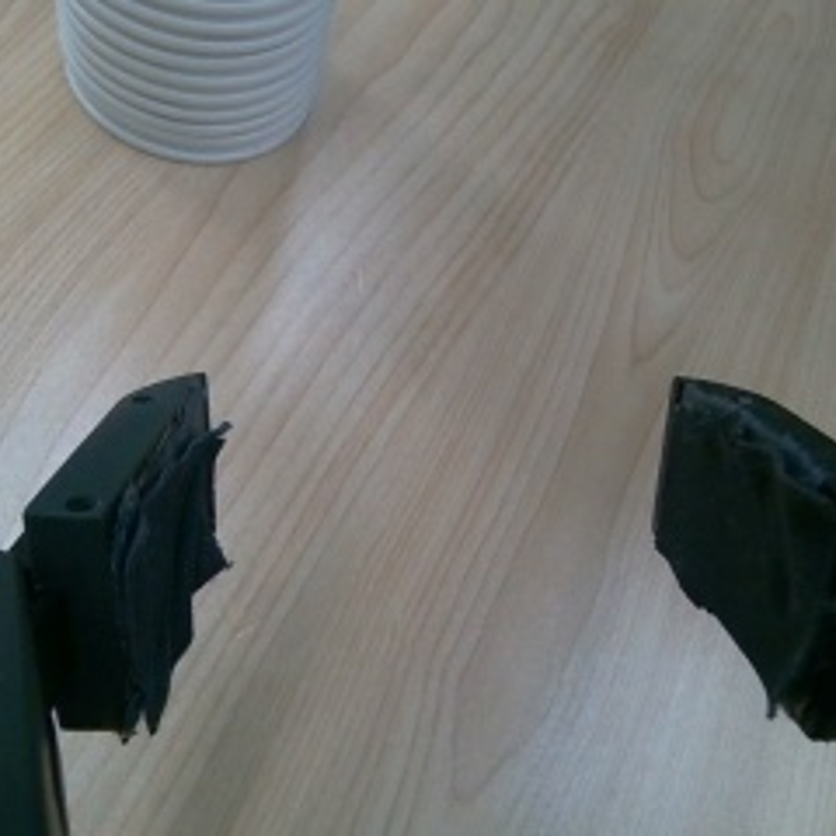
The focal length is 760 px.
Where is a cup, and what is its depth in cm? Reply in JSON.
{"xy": [189, 71], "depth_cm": 18.4}
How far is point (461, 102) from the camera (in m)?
0.245
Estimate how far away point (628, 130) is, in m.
0.257
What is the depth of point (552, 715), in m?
0.170
